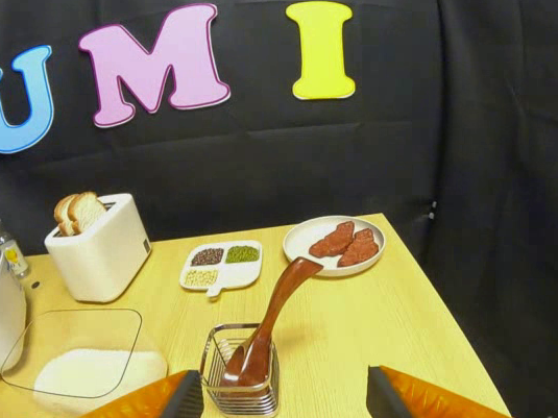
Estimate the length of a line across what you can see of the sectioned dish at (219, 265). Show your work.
Actual size ≈ 16.1 cm
Edge pixels: (180, 274), (261, 264)
Size in the image = √((261 − 180)² + (274 − 264)²) = 82 px
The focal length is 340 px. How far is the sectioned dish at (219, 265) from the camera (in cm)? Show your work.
Distance = focal length × actual size ÷ size in the image = 340 × 16.1 ÷ 82 = 66.8 cm
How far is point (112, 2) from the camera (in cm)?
56.3
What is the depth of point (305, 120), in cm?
77.7
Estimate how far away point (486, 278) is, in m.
0.776
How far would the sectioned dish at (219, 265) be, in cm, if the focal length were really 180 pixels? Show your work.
Distance = focal length × actual size ÷ size in the image = 180 × 16.1 ÷ 82 = 35.3 cm
